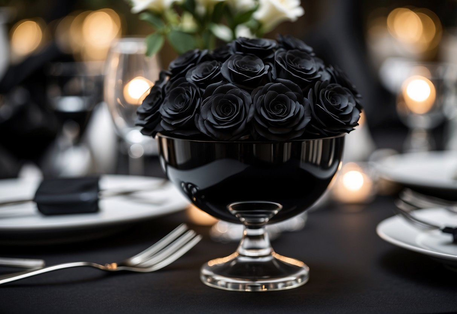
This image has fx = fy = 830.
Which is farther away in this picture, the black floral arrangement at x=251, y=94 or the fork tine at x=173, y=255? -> fork tine
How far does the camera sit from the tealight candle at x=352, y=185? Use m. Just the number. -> 1.028
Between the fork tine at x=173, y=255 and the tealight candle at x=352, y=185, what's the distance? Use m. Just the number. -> 0.306
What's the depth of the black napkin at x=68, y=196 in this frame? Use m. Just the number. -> 0.869
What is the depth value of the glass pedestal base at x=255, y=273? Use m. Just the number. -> 0.750
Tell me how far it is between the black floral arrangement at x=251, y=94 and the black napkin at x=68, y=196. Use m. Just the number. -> 0.270
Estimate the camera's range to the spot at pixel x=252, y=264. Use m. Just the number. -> 0.762
